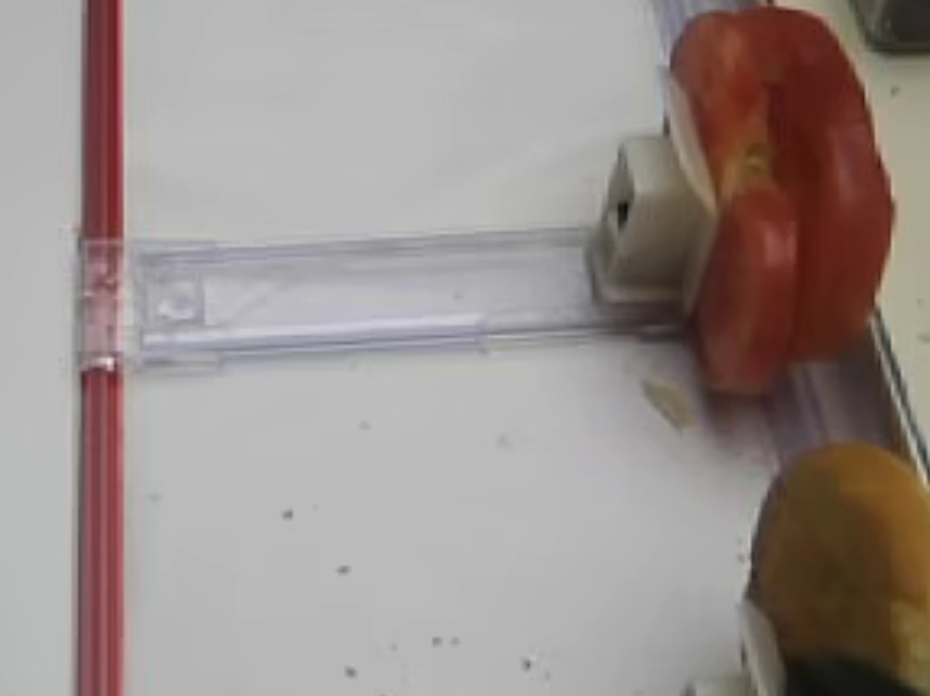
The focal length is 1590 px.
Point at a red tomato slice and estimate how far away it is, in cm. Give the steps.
Pixel: (746, 287)
Edge pixels: (746, 187), (746, 391)
Apparent span = 391 − 187 = 204 px
Actual span ≈ 4.6 cm
Depth = focal length × actual span ÷ apparent span = 1590 × 4.6 ÷ 204 = 35.9 cm
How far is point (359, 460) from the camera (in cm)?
38.3
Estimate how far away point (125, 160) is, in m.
0.438
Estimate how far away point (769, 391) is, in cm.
38.9
